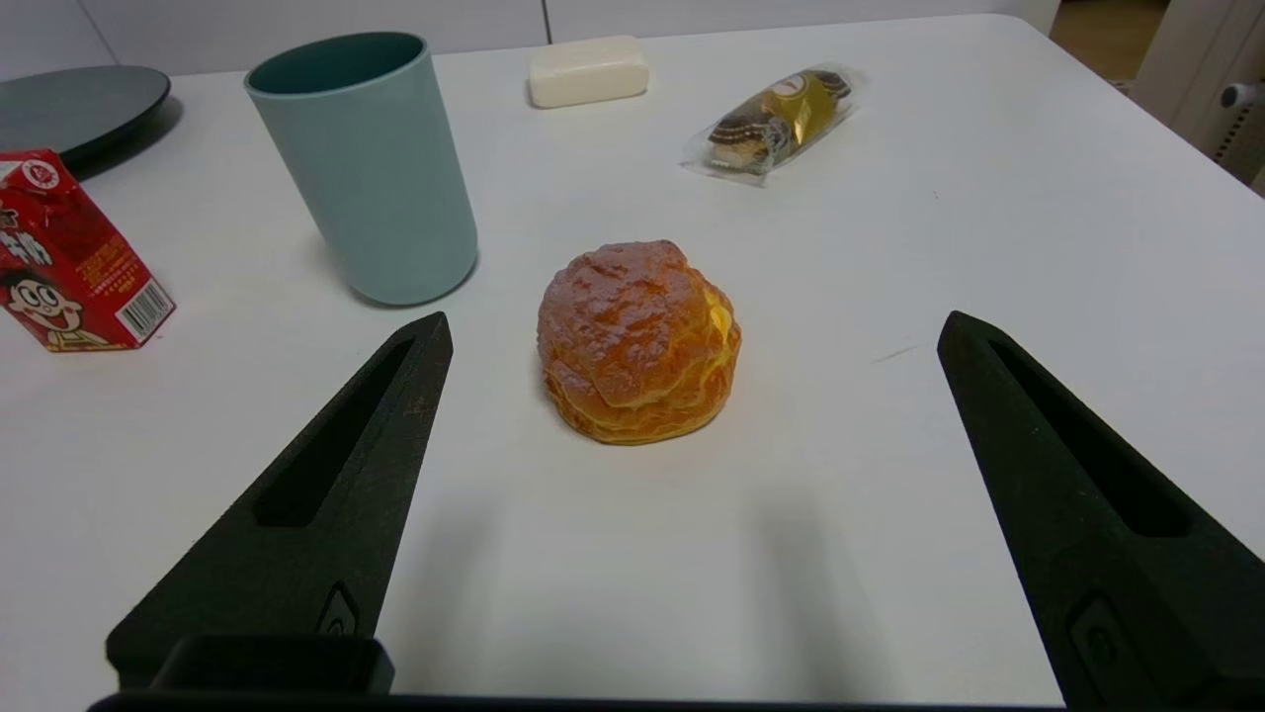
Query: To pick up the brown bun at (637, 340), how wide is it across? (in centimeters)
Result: My estimate is 7.2 centimeters.
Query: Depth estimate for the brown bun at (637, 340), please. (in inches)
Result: Its depth is about 8.1 inches.
